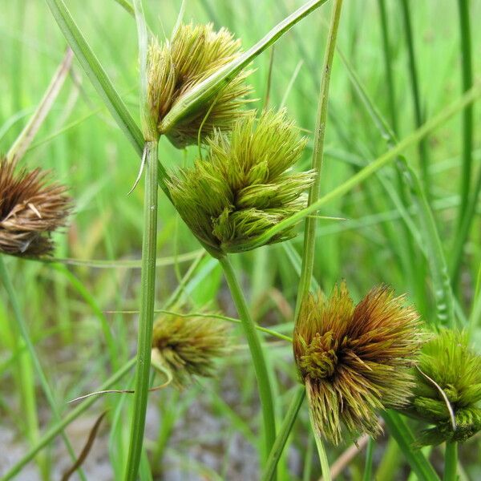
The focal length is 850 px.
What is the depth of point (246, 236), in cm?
8.7
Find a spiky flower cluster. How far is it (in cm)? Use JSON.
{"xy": [356, 357], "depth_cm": 8.7}
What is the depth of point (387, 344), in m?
0.09
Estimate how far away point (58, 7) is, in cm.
8.6
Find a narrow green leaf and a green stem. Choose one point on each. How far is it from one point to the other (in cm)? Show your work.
Narrow green leaf: pixel (422, 212), depth ≈ 11.6 cm
Green stem: pixel (144, 310), depth ≈ 8.6 cm
Gap across the image ≈ 3.6 cm
Depth gap = 11.6 − 8.6 = 3.0 cm
Distance = √(gap across the image² + depth gap²) = √(3.6² + 3.0²) = 4.7 cm
